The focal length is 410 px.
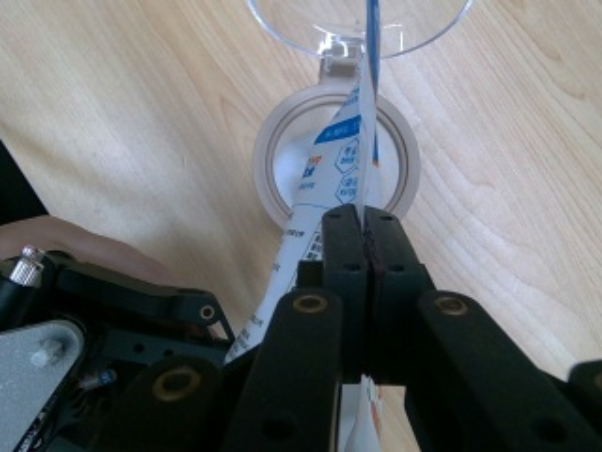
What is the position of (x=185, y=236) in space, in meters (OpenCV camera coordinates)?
(-0.078, 0.007, 0.282)

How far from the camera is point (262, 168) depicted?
0.19 m

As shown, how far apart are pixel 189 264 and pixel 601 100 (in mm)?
318

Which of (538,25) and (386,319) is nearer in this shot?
(386,319)

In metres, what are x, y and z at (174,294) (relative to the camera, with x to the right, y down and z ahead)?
(-0.041, 0.022, 0.135)

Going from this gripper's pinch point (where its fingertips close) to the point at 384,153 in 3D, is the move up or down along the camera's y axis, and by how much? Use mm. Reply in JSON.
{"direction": "up", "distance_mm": 42}

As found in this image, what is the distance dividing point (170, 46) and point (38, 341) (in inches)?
9.56

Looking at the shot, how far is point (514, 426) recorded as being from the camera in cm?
4.7

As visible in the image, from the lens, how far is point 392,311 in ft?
0.27

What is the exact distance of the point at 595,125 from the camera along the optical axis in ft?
0.94

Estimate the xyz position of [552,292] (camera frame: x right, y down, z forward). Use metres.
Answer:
(0.180, 0.048, 0.282)

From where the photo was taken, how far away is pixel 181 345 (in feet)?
0.46

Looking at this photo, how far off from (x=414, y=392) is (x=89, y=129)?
0.28 metres

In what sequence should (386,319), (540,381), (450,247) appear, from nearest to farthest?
(540,381) < (386,319) < (450,247)

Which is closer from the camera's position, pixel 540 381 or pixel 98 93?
pixel 540 381

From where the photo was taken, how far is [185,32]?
0.29 m

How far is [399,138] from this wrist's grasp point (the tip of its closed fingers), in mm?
98

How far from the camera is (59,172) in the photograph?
0.930 ft

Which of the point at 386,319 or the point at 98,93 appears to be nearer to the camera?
the point at 386,319

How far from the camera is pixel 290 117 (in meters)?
0.19

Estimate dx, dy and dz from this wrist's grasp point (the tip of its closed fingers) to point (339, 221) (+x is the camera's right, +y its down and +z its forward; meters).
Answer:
(-0.004, -0.008, 0.002)

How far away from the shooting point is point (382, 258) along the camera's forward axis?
8.6 cm

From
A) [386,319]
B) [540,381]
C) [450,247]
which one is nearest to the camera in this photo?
[540,381]

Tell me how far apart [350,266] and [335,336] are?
22mm

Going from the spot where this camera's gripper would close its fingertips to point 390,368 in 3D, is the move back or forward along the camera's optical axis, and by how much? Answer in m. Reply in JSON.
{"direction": "back", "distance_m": 0.028}

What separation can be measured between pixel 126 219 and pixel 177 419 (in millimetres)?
254
